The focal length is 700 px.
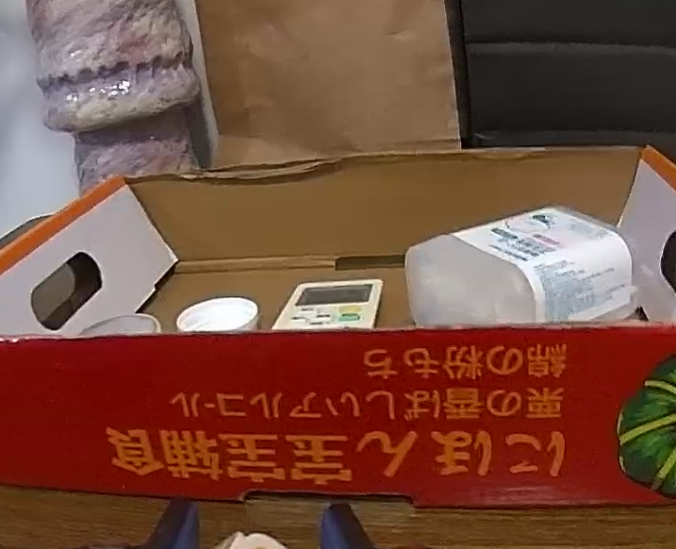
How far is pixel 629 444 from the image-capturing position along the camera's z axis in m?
0.202

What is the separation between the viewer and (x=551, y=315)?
258 millimetres

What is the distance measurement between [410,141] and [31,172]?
1.335 feet

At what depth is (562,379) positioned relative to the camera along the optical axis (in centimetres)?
19.6

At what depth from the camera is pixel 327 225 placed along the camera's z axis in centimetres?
43.3

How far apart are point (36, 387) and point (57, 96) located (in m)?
0.360

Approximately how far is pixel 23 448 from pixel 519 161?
0.305 m

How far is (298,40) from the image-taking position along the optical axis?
529mm

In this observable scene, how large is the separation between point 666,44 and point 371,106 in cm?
22.7

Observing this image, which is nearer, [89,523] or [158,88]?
[89,523]

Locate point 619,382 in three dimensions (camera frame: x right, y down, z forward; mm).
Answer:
(84, 30, 194)

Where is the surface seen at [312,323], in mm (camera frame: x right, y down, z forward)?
(-12, 22, 319)

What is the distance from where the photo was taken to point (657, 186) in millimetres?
352

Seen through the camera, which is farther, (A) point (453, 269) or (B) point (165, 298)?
(B) point (165, 298)

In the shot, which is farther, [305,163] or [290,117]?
[290,117]

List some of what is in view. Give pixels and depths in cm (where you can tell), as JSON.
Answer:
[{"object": "brown paper bag", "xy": [321, 13], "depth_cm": 51.7}, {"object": "red cardboard box", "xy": [354, 428], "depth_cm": 21.4}, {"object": "round lid", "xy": [118, 324]}, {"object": "clear plastic container", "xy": [523, 268]}, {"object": "mottled purple vase", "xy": [113, 51], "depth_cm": 49.5}, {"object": "white remote", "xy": [330, 306], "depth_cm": 34.2}]

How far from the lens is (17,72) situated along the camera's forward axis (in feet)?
2.112

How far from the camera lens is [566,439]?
20.5 cm
